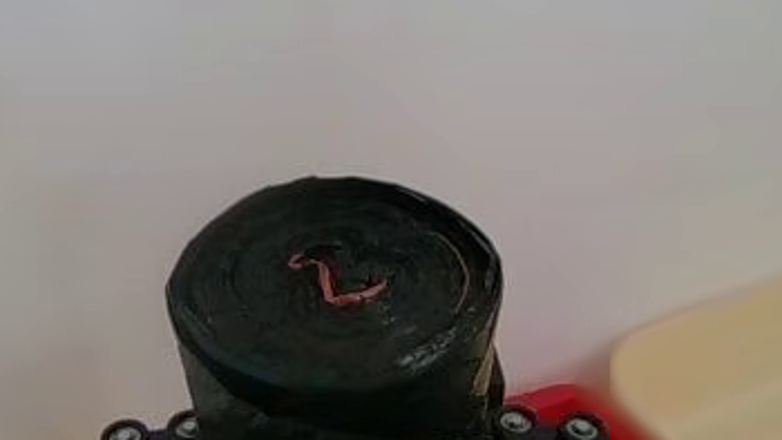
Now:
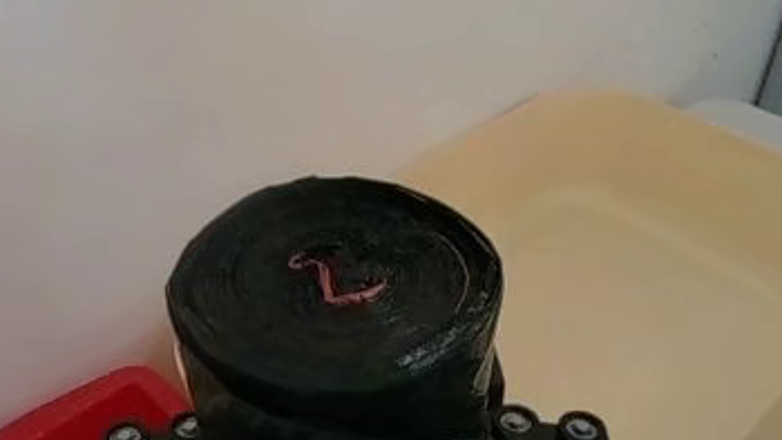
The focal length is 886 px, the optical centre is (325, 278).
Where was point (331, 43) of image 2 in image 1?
out of view
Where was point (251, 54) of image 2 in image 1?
[733, 128]
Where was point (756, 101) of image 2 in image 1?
out of view
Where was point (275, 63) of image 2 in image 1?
[749, 140]
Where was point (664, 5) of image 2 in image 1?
out of view
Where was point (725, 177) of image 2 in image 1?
out of view
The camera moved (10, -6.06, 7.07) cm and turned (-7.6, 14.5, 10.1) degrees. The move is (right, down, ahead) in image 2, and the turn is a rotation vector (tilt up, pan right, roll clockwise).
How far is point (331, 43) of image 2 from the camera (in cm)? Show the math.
Match in image 1: out of view, so can't triangulate
Depth: about 41.2 cm
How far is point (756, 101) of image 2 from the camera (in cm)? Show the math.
Match in image 1: out of view, so can't triangulate
Depth: about 83.0 cm
